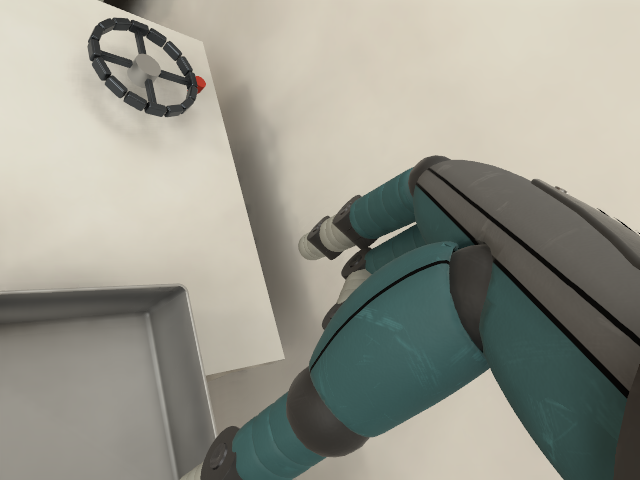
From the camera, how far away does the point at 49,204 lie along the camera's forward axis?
1.730ft

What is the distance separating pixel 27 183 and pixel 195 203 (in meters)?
0.21

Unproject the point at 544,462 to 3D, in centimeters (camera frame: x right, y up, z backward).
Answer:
(27.0, -26.8, -56.1)

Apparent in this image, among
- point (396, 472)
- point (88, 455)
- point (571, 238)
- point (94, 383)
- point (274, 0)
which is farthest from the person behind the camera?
point (274, 0)

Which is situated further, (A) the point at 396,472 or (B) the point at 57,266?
(A) the point at 396,472

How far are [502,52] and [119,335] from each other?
0.59 meters

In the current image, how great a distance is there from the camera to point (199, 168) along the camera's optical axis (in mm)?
709

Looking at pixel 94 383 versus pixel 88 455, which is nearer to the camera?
pixel 88 455

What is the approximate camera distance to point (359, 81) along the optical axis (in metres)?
0.77

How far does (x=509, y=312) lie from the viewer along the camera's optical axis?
67 millimetres

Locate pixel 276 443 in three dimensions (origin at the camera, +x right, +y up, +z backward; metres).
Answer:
(-0.009, -0.041, -0.095)

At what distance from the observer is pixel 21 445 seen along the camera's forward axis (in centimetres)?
41.6

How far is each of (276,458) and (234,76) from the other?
1013 millimetres

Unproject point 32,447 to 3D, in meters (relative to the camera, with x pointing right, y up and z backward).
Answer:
(-0.260, -0.187, -0.421)

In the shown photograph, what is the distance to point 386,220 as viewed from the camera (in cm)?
13.6

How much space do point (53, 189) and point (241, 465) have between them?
21.16 inches

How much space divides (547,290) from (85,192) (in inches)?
23.41

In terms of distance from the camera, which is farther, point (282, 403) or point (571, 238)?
point (282, 403)

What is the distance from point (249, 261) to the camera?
701mm

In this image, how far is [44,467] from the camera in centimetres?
42.1

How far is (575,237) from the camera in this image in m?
0.07

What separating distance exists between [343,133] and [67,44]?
42.4cm

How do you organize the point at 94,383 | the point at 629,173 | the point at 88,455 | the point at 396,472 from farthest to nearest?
the point at 396,472 → the point at 629,173 → the point at 94,383 → the point at 88,455
